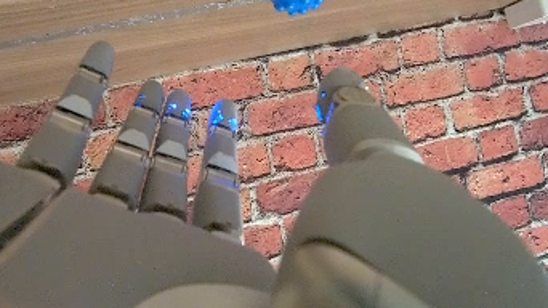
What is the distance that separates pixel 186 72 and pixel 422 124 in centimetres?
48.1

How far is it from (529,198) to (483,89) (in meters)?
0.229

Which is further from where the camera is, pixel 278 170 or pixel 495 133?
pixel 495 133

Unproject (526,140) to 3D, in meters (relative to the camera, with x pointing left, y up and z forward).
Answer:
(-0.509, 0.031, 0.876)

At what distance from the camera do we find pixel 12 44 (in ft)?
0.921

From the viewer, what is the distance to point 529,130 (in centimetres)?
88.0

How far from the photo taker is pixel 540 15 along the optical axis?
83.4 centimetres

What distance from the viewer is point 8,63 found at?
1.037ft

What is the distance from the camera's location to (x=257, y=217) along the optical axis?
65.9 centimetres

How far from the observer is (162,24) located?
0.366m

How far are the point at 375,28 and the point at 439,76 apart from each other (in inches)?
7.24

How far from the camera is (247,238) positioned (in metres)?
0.652

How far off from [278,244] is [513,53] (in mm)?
639

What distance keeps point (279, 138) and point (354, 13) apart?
0.758ft

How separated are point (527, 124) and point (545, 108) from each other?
5.8 cm

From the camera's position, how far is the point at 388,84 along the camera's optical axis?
0.764 m

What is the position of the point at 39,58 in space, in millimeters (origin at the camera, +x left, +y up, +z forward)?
(249, 93, 331)

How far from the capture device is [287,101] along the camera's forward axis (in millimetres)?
684

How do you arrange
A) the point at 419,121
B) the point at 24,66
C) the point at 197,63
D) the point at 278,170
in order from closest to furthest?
the point at 24,66 < the point at 197,63 < the point at 278,170 < the point at 419,121

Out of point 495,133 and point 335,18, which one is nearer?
point 335,18

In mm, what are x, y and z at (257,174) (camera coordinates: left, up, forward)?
(37, -33, 660)

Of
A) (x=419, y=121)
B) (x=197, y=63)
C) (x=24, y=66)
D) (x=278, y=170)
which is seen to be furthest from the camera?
(x=419, y=121)
